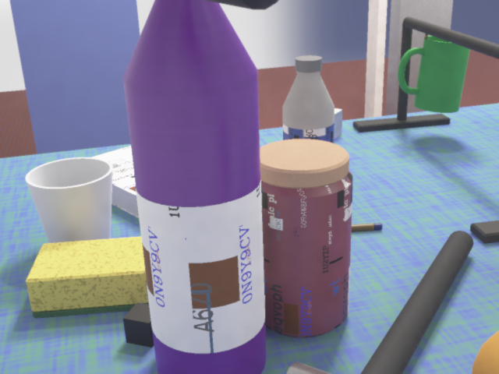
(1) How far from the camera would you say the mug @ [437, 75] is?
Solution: roughly 91.5 cm
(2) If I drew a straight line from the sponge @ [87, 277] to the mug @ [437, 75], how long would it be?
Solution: roughly 60.9 cm
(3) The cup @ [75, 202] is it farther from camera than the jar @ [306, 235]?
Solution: yep
